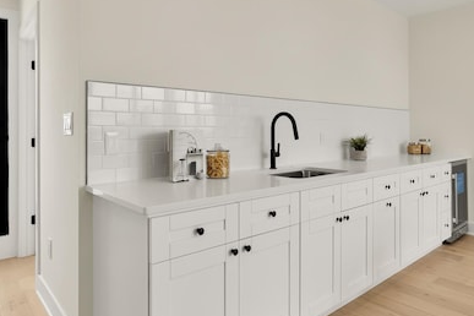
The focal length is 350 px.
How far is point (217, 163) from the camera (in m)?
2.06
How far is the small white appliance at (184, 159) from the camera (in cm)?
194.3
